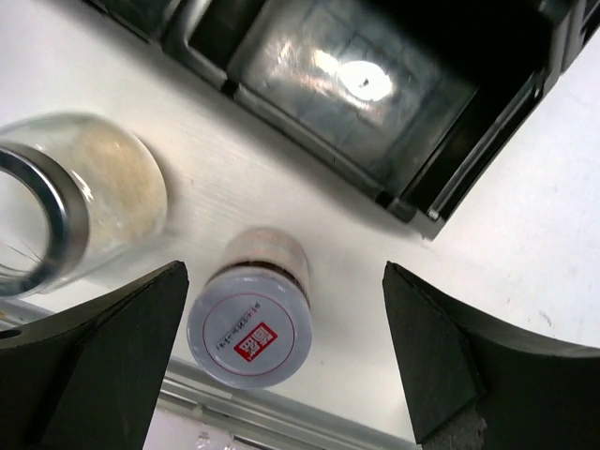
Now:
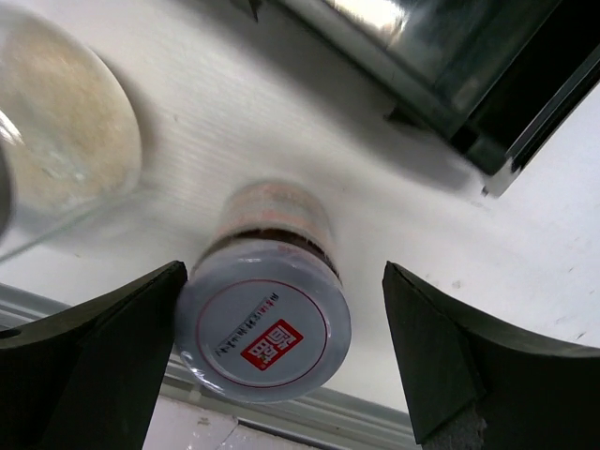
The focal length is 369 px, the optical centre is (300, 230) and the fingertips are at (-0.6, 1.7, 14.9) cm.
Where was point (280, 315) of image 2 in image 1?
[261, 319]
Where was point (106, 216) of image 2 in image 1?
[135, 256]
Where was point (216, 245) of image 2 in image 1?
[218, 272]
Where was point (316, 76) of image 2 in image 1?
[295, 151]
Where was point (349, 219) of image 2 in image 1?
[322, 259]
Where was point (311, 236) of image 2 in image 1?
[286, 267]
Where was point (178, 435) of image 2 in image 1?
[182, 447]
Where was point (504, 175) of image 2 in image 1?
[427, 223]
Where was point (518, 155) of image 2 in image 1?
[441, 208]
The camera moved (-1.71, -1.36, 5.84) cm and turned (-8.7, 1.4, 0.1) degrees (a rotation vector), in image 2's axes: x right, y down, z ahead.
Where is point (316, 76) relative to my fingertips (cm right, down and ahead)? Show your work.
Same point in image 1: (295, 151)
Lens distortion: small
Without the rotation = (295, 151) rotated by (8.7, -1.4, -0.1) degrees = (285, 90)
Shift in x = 285 - 316 = -31 px
Pixels from centre = 285 - 300 = -15 px
Depth = (focal length × move right - pixels from centre × move ahead) / shift = (369 × (-1.71) - (-15) × 5.84) / (-31) = (-630.99 - (-87.6)) / (-31) = -543.39 / (-31) = 17.5 cm
Right of the camera = (x - centre x) × depth / focal length = (316 - 300) × 17.5 / 369 = 0.8 cm
Down from the camera = (y - centre y) × depth / focal length = (76 - 230) × 17.5 / 369 = -7.3 cm
Offset = (right, down, depth) - fingertips = (0.8, -7.3, 17.5) - (-0.6, 1.7, 14.9) = (1.4, -9.0, 2.6) cm
Is that point where the fingertips would close? no
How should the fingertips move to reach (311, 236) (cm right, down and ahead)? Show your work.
Same point in image 1: (286, 267)
Lens distortion: small
Without the rotation = (286, 267) rotated by (8.7, -1.4, -0.1) degrees = (277, 211)
Shift in x = 277 - 311 = -34 px
Pixels from centre = 277 - 300 = -23 px
Depth = (focal length × move right - pixels from centre × move ahead) / shift = (369 × (-1.71) - (-23) × 5.84) / (-34) = (-630.99 - (-134.32)) / (-34) = -496.67 / (-34) = 14.6 cm
Right of the camera = (x - centre x) × depth / focal length = (311 - 300) × 14.6 / 369 = 0.4 cm
Down from the camera = (y - centre y) × depth / focal length = (236 - 230) × 14.6 / 369 = 0.2 cm
Offset = (right, down, depth) - fingertips = (0.4, 0.2, 14.6) - (-0.6, 1.7, 14.9) = (1.0, -1.5, -0.3) cm
Is that point where the fingertips would close? maybe
